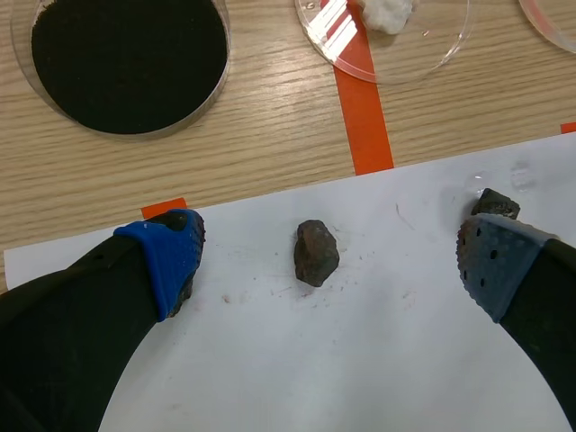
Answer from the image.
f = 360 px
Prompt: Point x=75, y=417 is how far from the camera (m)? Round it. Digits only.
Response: 0.07

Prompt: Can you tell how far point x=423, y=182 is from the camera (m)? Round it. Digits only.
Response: 0.18

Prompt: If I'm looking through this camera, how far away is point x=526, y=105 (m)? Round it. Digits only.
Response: 0.19

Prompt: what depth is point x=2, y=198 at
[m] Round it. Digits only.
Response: 0.15

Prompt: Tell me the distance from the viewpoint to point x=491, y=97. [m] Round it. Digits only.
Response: 0.18

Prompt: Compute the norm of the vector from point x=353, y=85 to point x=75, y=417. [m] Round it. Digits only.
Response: 0.16

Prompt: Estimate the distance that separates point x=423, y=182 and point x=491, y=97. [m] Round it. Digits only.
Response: 0.06

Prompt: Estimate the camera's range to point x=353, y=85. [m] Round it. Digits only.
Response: 0.17

